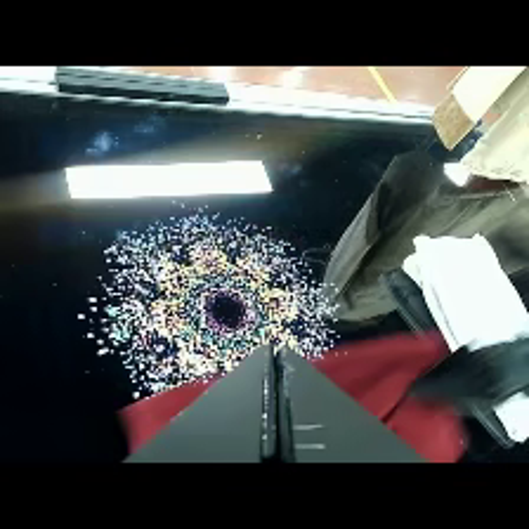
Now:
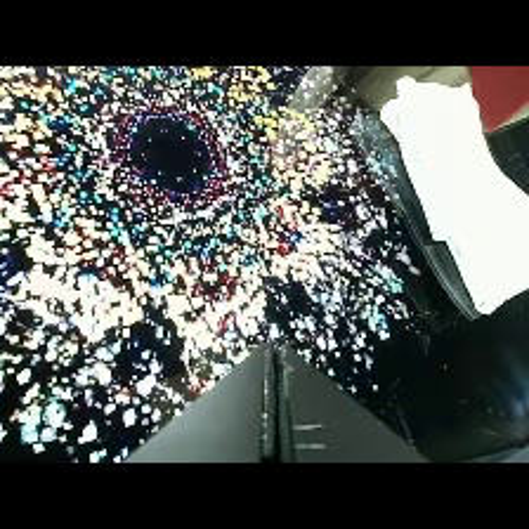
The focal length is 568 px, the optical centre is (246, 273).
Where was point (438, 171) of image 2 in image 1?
[459, 311]
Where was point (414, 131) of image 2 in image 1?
[433, 278]
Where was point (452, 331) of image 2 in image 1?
[489, 460]
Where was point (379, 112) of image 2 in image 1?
[400, 267]
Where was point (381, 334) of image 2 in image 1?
hidden
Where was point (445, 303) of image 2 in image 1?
[479, 433]
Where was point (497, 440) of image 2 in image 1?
out of view
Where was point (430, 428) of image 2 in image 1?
out of view
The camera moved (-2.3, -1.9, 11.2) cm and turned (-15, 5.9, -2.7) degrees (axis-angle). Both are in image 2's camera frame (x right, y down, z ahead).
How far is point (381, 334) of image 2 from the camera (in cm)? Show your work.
Same point in image 1: hidden, so can't triangulate
Depth by eye ≈ 65.4 cm
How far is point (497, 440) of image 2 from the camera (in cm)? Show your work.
Same point in image 1: out of view, so can't triangulate
Depth by eye ≈ 67.5 cm
